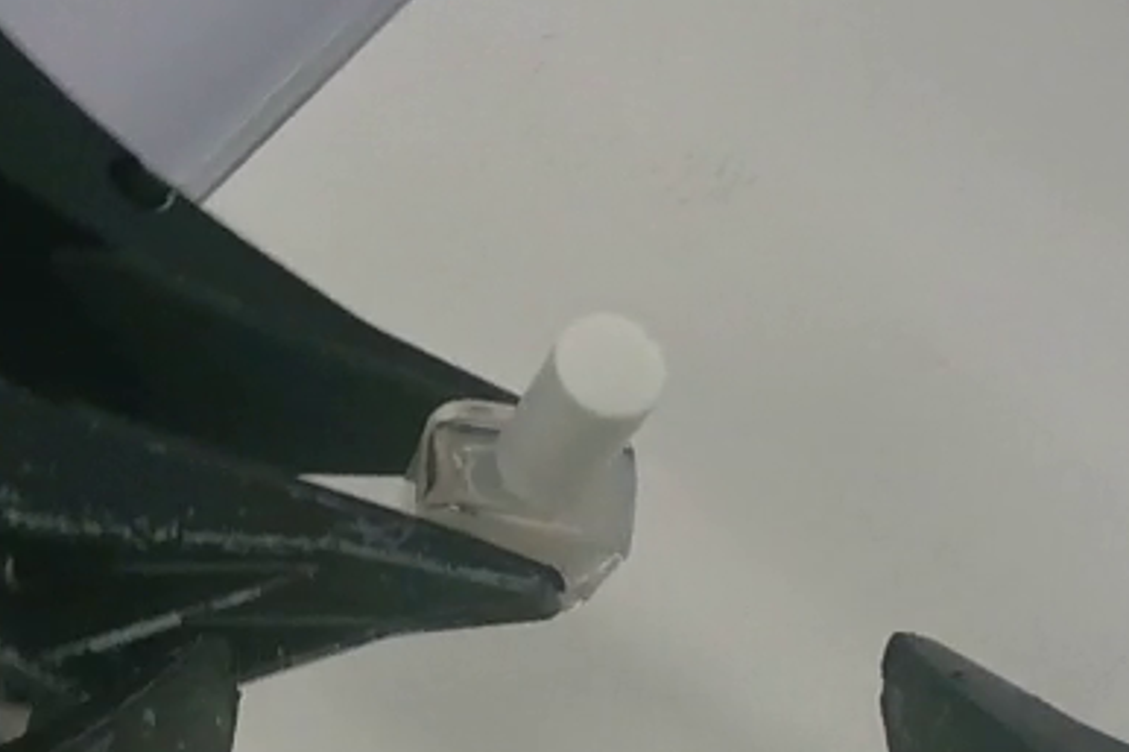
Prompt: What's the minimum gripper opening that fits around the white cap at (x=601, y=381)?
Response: 0.6 inches

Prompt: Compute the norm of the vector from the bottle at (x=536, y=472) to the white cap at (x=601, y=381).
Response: 0.9 inches

